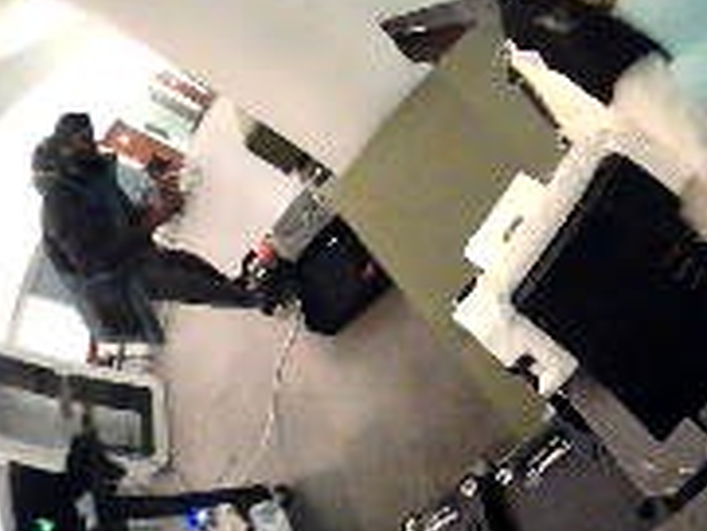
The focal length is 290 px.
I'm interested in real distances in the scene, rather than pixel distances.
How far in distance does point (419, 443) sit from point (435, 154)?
90.5 cm

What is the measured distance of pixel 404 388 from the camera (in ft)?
3.275

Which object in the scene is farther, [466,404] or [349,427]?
[349,427]

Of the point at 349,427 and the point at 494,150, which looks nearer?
the point at 494,150

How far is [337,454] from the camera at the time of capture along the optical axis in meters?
1.101

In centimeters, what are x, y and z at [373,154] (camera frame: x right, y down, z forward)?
(4.8, -30.7, 78.3)

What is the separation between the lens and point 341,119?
3.398 feet

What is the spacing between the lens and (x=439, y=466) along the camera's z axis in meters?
0.812

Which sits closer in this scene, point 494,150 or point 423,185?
point 494,150

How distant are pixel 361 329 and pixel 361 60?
3.377 feet

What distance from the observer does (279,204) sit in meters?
2.156

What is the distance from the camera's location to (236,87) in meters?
0.839

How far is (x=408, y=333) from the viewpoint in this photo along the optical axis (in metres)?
1.059

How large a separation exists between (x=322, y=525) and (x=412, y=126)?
1574 millimetres

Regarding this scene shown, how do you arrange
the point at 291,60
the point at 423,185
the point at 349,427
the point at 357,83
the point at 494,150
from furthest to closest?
the point at 349,427
the point at 357,83
the point at 291,60
the point at 423,185
the point at 494,150

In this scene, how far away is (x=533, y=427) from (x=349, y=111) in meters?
1.086

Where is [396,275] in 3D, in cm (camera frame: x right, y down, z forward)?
(8.8, 2.0, 60.1)

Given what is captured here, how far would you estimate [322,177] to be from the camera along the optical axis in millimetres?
1807

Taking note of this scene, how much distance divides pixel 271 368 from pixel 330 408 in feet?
1.659

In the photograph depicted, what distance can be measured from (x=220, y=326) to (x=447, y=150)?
7.025 feet

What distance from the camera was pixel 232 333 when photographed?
6.621 ft

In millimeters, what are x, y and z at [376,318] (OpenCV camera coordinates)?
(93, 215, 1182)

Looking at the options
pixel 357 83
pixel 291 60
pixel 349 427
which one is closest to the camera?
pixel 291 60
